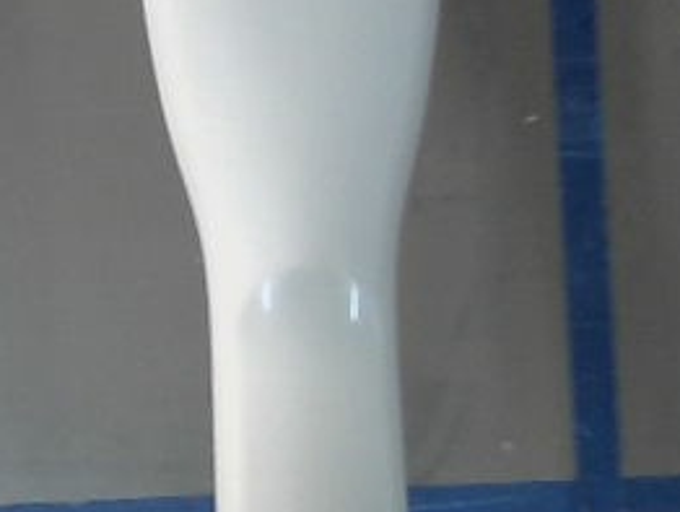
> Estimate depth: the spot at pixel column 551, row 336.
Around 272 millimeters.
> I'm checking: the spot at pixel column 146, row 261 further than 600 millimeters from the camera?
no
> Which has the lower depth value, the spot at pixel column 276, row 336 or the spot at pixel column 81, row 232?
The spot at pixel column 276, row 336 is nearer.
